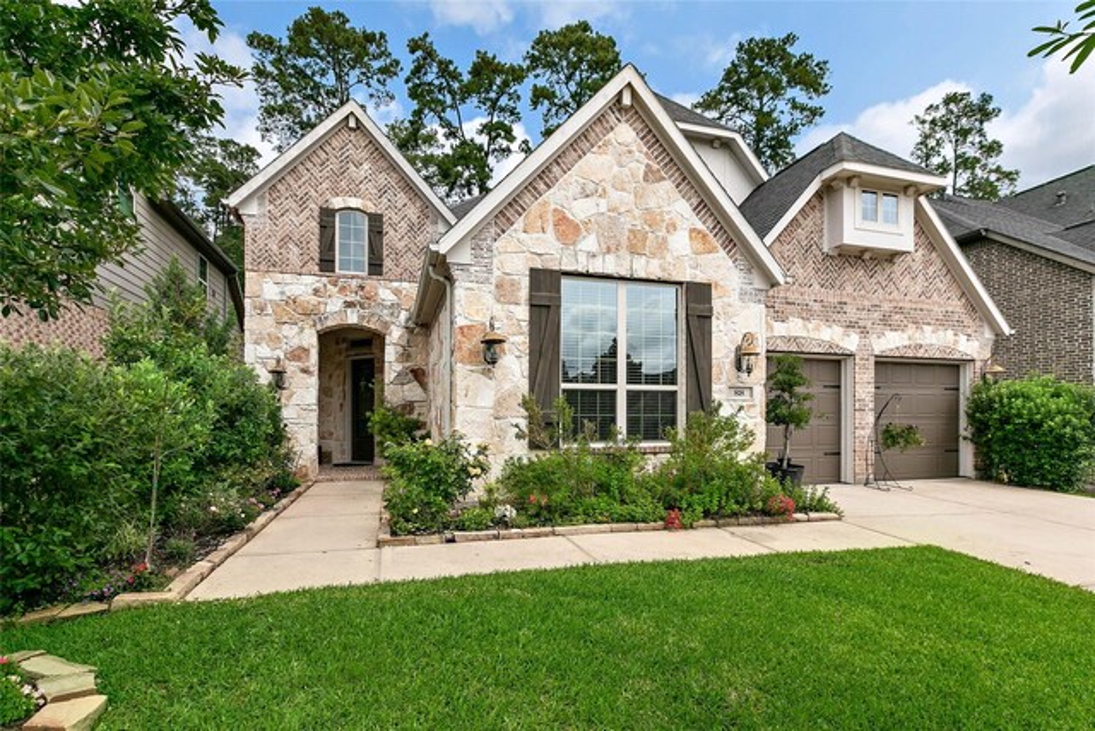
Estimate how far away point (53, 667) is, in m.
2.640
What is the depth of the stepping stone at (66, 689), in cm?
249.0
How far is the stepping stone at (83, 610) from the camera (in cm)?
352.0
